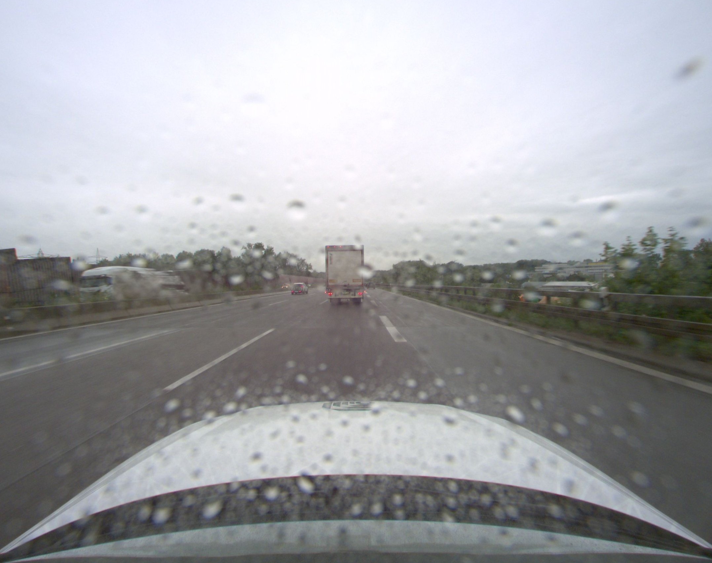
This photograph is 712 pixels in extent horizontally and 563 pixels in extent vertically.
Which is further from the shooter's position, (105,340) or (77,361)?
(105,340)

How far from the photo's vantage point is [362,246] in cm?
2061

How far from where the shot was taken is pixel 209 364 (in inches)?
233

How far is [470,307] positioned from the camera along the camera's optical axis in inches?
637

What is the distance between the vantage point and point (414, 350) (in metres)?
7.17

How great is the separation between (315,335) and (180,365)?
12.4 feet

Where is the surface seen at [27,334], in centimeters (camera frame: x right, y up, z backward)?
(-1034, -165, -971)

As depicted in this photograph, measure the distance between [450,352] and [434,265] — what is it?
53576mm

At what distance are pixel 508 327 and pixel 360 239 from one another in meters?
12.0

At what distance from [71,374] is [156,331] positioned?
5.26 m

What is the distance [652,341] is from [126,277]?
3807 cm

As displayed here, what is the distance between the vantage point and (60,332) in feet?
33.6

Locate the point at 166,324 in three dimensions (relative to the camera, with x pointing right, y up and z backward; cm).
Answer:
(-739, -165, -1222)

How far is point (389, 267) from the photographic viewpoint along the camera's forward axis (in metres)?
20.6

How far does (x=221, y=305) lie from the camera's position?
2168 cm

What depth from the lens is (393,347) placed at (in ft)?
24.5

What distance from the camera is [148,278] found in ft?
113

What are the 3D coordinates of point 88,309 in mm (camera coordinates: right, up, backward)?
(-11000, -1145, -12743)

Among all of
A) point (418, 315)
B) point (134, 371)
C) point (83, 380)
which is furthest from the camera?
point (418, 315)

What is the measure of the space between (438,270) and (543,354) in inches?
2551

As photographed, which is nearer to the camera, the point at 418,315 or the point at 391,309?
the point at 418,315

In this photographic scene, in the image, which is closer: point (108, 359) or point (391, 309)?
point (108, 359)

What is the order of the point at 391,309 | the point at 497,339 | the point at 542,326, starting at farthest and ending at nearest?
the point at 391,309 → the point at 542,326 → the point at 497,339
